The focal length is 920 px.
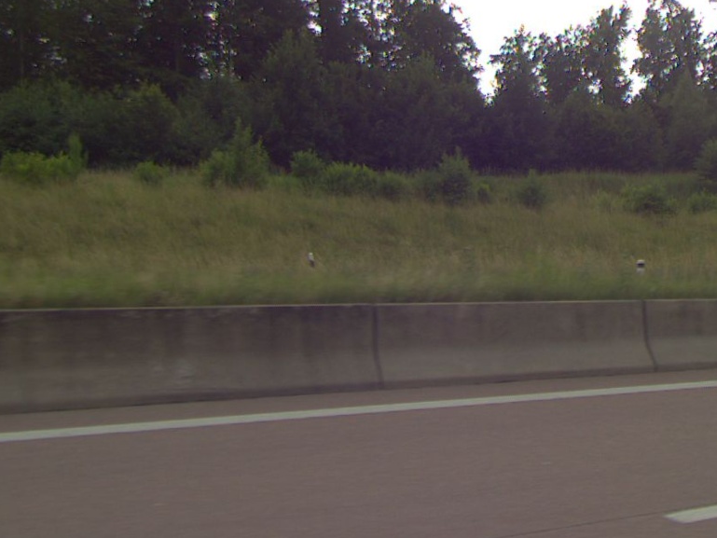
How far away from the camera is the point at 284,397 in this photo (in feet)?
27.6

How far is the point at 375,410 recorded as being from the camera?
783 cm

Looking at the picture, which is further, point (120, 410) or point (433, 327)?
point (433, 327)

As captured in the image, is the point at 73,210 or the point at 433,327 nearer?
the point at 433,327

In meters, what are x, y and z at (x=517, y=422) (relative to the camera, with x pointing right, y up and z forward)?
(1.26, -1.16, 7.18)

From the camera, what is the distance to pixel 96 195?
116 ft

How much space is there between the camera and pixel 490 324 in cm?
995

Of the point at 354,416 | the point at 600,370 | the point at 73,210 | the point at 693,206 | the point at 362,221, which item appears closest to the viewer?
the point at 354,416

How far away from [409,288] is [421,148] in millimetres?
53781

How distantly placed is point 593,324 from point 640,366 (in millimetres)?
705

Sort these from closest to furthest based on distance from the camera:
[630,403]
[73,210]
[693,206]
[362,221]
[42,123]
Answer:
[630,403] → [73,210] → [362,221] → [693,206] → [42,123]

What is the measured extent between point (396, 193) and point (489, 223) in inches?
187

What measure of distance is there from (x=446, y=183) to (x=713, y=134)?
29.6 metres

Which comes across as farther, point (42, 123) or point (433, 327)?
point (42, 123)

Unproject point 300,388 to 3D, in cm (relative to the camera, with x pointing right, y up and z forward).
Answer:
(-52, -107, 883)

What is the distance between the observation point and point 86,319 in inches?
329

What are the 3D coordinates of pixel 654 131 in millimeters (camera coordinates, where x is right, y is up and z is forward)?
(23447, 10499, 70346)

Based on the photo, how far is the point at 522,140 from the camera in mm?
66327

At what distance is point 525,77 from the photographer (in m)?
66.4

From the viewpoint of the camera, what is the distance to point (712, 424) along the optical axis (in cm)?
706

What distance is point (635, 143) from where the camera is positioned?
2736 inches

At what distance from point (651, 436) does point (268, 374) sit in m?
3.71

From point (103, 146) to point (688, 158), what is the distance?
4054 cm
